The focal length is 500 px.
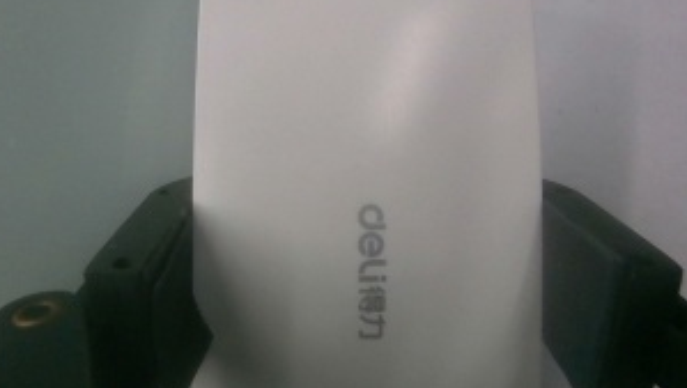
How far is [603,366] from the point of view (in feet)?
0.245

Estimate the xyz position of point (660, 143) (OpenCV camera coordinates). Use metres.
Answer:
(0.096, -0.016, 0.157)

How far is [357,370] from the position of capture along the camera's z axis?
85 millimetres

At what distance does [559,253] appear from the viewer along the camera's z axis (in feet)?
0.279

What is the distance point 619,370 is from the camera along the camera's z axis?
0.244 ft

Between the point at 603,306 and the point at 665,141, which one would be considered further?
the point at 665,141

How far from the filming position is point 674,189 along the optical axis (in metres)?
0.150

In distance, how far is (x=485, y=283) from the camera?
3.39 inches

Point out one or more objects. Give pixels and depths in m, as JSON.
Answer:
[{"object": "white eraser", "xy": [368, 189], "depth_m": 0.085}]

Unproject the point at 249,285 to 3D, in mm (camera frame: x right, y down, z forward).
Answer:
(-16, 16, 85)

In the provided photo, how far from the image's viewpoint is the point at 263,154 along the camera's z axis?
0.085m

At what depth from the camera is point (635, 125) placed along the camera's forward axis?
0.533ft

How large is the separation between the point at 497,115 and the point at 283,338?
53 mm

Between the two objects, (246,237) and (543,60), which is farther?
(543,60)

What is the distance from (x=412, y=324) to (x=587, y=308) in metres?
0.026

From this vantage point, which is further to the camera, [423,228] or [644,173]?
[644,173]

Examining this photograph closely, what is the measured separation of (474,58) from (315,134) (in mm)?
31
